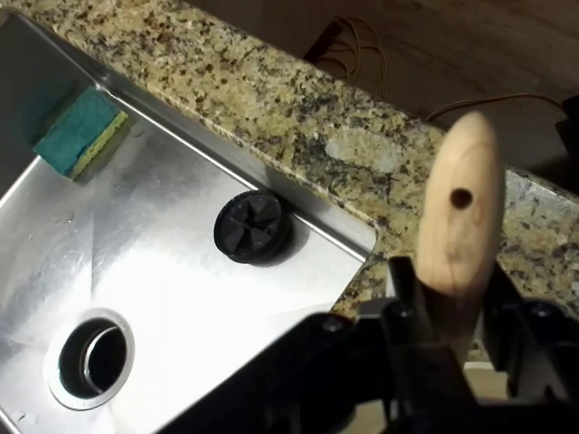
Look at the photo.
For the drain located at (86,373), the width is 4.2 in.
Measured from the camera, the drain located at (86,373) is 22.7 in away.
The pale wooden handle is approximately 0.9 in in width.
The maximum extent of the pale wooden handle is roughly 2.6 in.
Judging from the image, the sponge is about 4.3 in long.
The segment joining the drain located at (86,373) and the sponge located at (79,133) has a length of 11.8 in.
